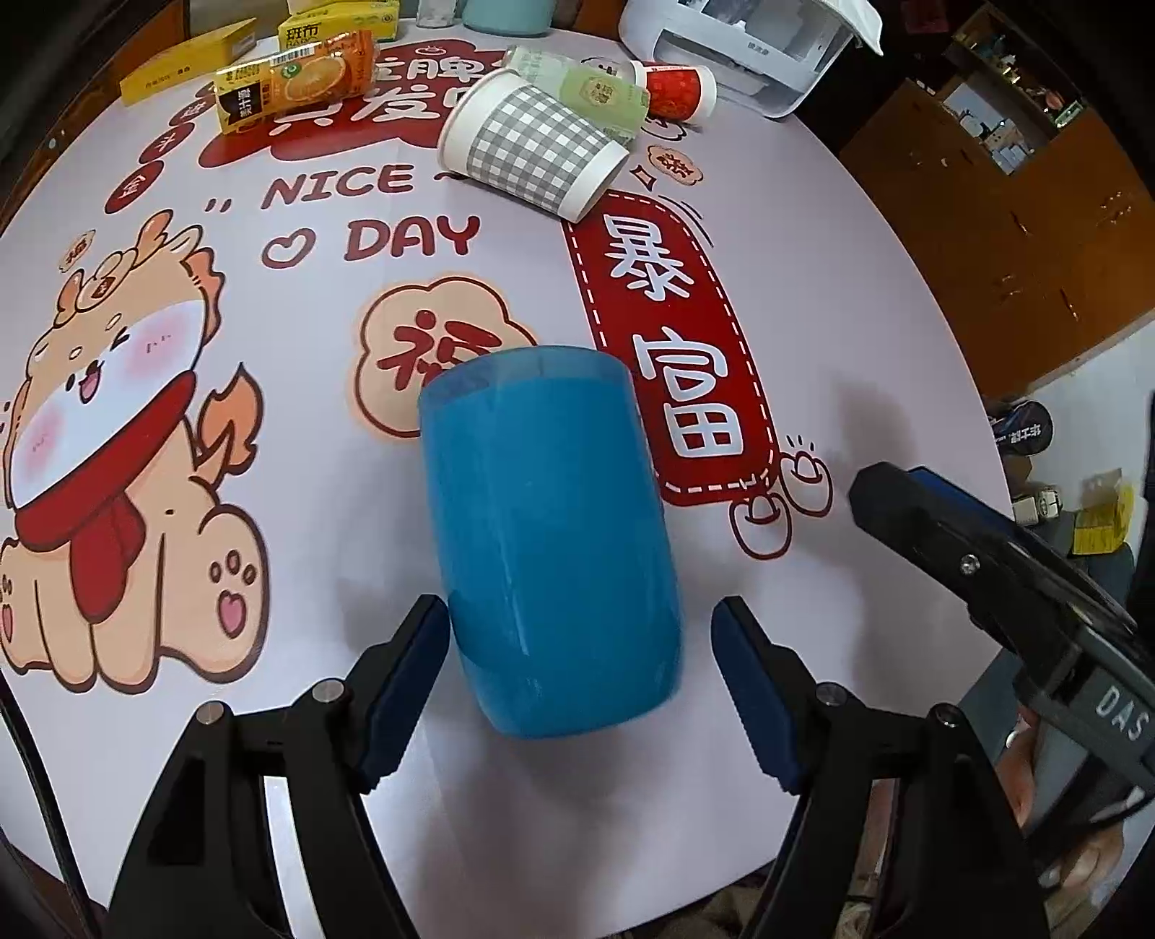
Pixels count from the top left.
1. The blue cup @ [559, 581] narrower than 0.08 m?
yes
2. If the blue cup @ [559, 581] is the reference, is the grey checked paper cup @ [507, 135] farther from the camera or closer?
farther
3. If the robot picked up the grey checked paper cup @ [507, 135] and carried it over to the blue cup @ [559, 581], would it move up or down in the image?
down
